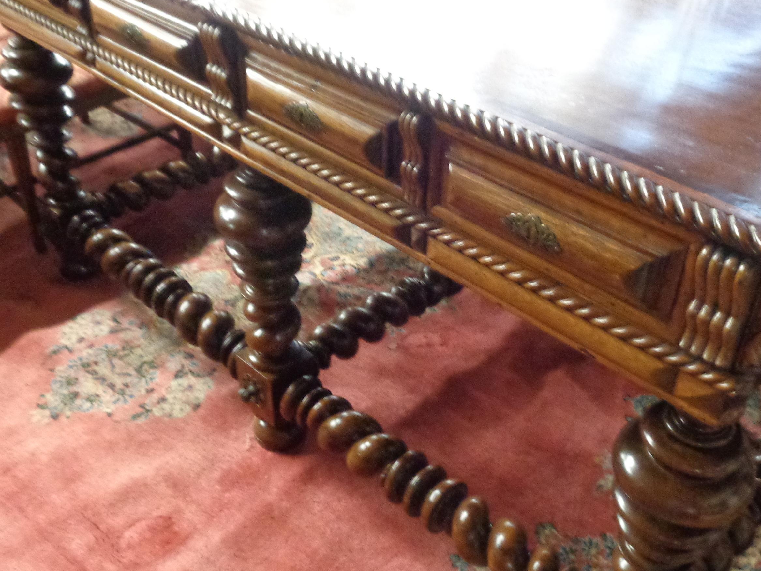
### Which sits further from the lens, the carved moulding panel at x=386, y=205 or the drawer front at x=566, y=237?
the carved moulding panel

### Who is nearer to the camera, the spot at x=263, y=304 or the bulbous turned leg at x=659, y=551?
the bulbous turned leg at x=659, y=551

### The spot at x=59, y=452 is how far from the camera?
2.21 m

### Guess how far the spot at x=284, y=138 is from the lens.
1.64 m

### How far from the camera would you say the spot at x=405, y=64 is?
1.41 m

### Work out how far the bulbous turned leg at x=659, y=551 is from the carved moulding panel at x=386, y=205.
0.59 m

### Checking: how far is the spot at x=59, y=452 from the drawer front at x=566, y=237?
1.30 m

